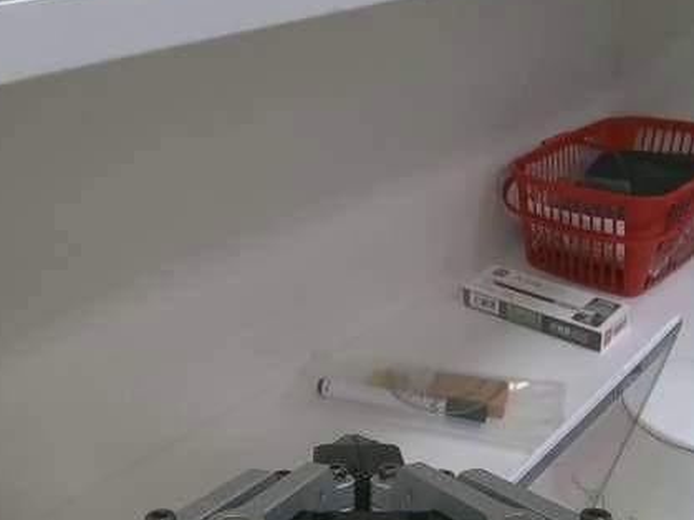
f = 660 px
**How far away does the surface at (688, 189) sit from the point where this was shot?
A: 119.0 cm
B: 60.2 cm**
B

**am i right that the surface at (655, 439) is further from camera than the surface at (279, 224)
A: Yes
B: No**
B

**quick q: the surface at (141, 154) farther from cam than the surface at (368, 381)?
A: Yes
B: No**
B

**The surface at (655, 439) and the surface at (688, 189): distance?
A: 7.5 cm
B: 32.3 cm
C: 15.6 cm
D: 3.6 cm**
B

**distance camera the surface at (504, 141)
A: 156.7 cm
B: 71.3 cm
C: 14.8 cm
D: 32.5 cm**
B

